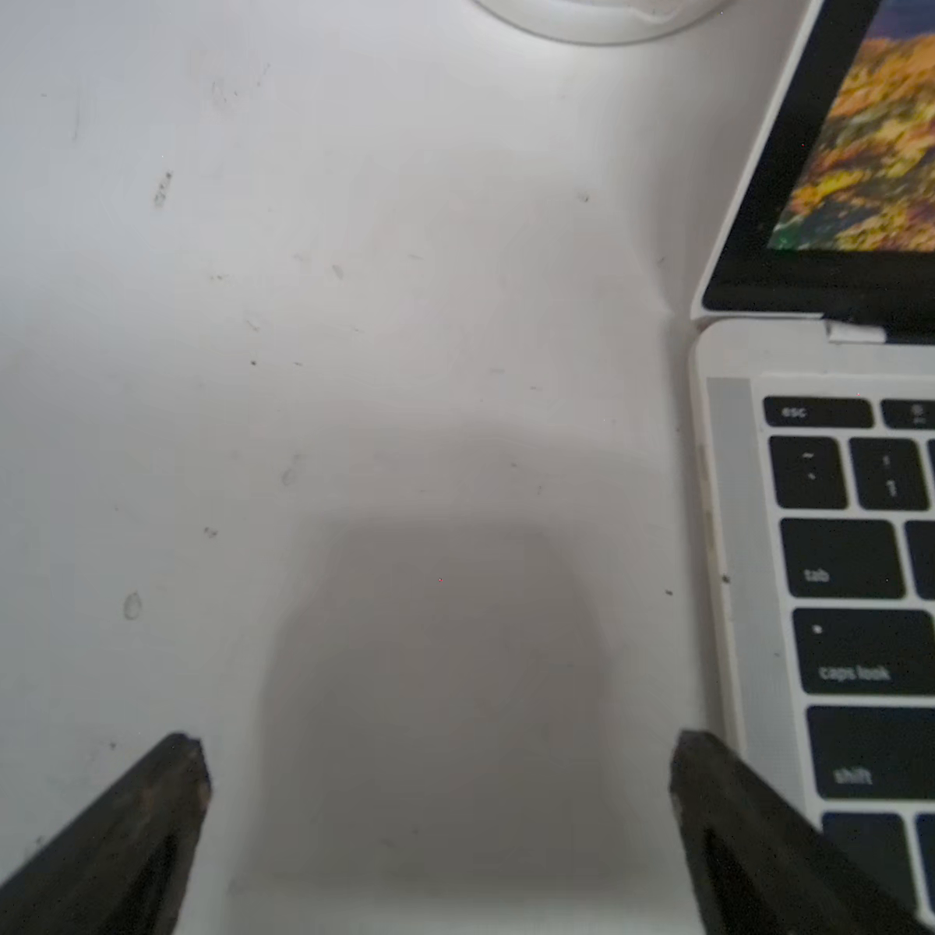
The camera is 5in above the tabletop.
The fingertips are 1in off the tabletop.
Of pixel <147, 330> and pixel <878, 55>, pixel <878, 55> is higher.
